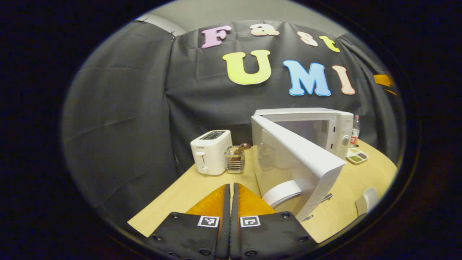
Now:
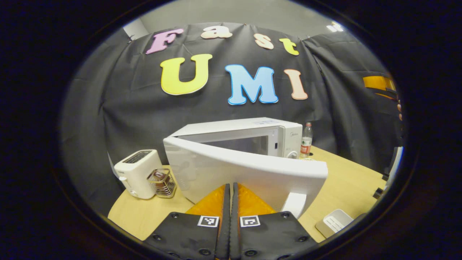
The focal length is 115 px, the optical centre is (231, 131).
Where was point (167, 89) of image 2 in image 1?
[235, 79]
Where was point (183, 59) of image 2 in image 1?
[244, 54]
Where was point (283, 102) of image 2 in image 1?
[334, 95]
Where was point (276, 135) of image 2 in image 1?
[335, 120]
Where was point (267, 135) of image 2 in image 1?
[328, 119]
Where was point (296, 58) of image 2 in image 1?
[339, 55]
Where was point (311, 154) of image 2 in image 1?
[357, 145]
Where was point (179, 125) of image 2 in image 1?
[247, 111]
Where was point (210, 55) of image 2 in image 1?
[268, 51]
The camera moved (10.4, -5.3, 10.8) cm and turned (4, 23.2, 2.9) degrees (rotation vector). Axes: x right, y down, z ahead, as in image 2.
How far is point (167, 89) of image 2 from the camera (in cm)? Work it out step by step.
In image 1: (235, 79)
Lens distortion: too large to triangulate
Depth ≈ 57.7 cm
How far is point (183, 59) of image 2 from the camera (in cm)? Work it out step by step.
In image 1: (244, 54)
Lens distortion: too large to triangulate
Depth ≈ 56.8 cm
